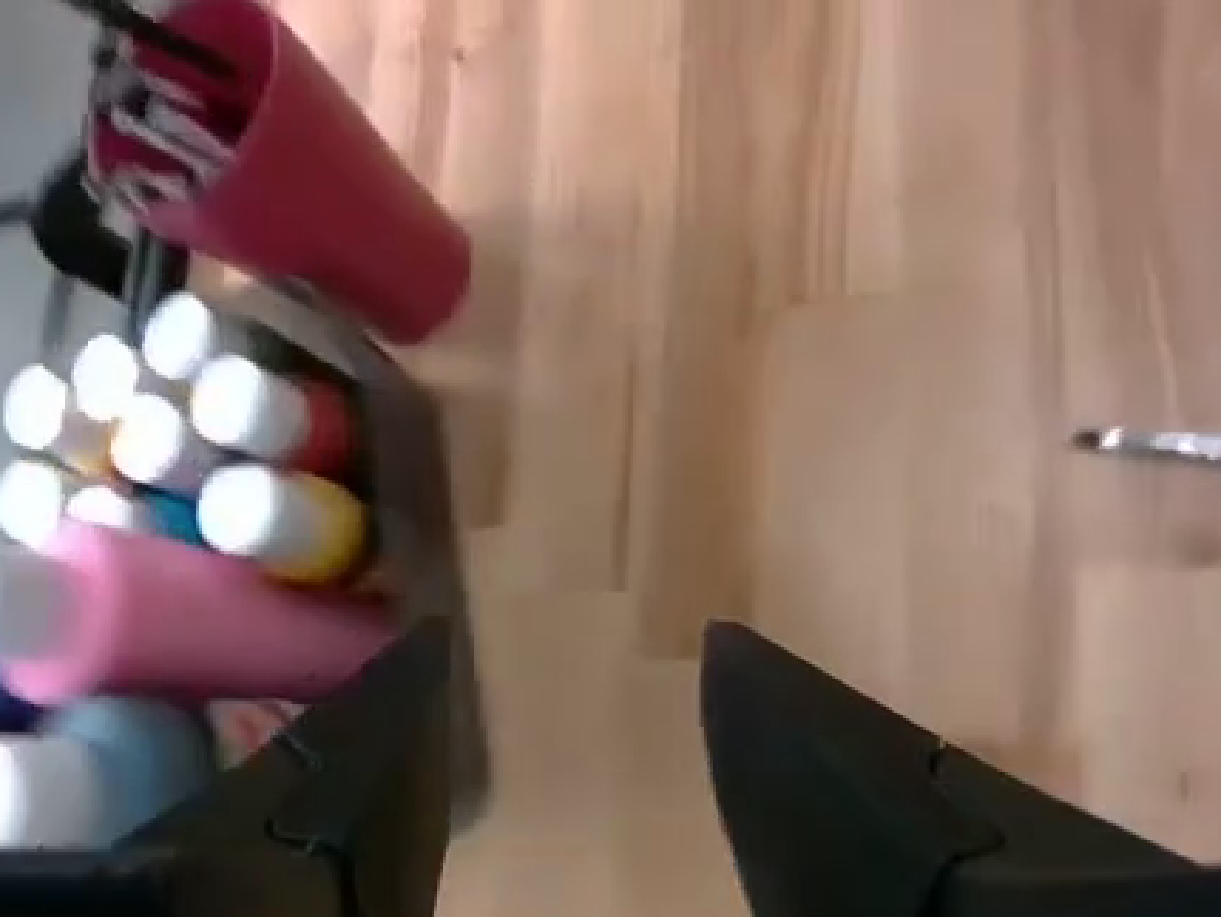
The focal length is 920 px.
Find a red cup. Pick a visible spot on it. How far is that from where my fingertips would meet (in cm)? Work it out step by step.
Where the fingertips would meet: at (588, 680), depth ≈ 11.0 cm
Red cup: at (310, 211), depth ≈ 28.6 cm
Ahead = object depth - fingertip depth = 28.6 - 11.0 = 17.6 cm
Right of the fingertips ≈ -7.0 cm
Down from the fingertips ≈ -11.5 cm
Straight-line distance = sqrt(ahead^2 + right^2 + down^2) = sqrt(17.6^2 + (-7.0)^2 + (-11.5)^2) = 22.2 cm
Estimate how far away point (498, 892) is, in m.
0.312
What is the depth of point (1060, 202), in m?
0.274
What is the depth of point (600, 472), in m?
0.326
